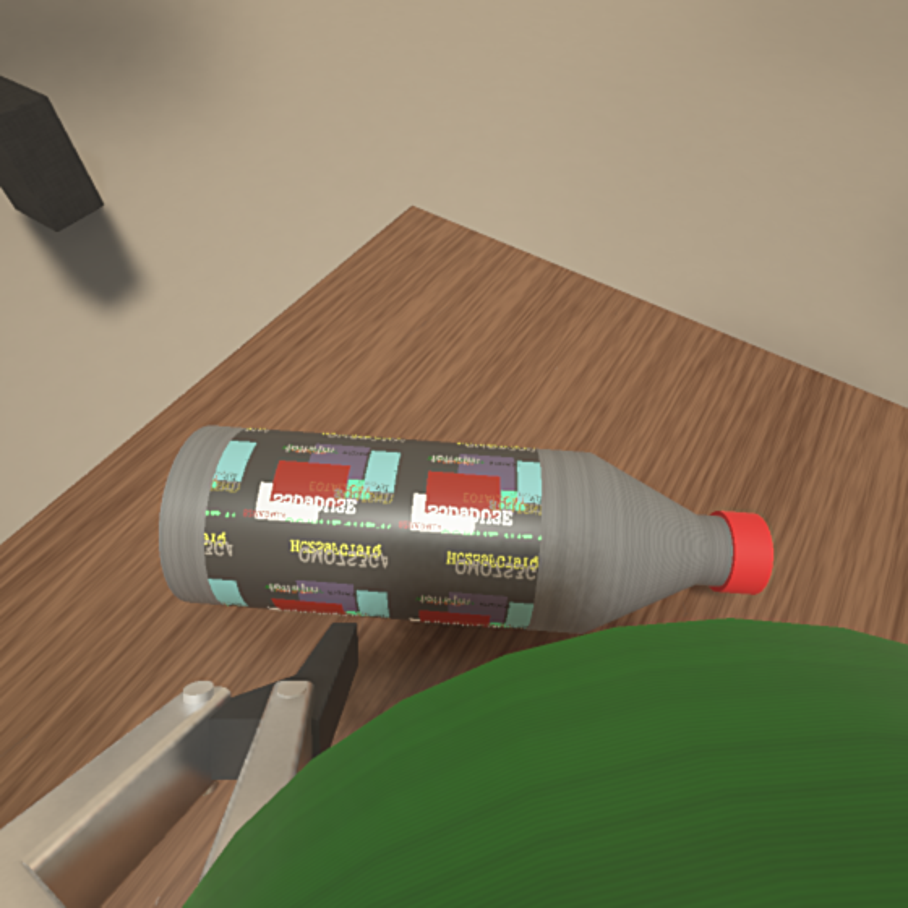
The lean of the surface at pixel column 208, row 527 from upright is 56 degrees.
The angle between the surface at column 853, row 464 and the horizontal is 0 degrees.
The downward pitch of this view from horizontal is 56 degrees.
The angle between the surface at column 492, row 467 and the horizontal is 16 degrees.
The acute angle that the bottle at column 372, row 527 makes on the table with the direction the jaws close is 4 degrees.
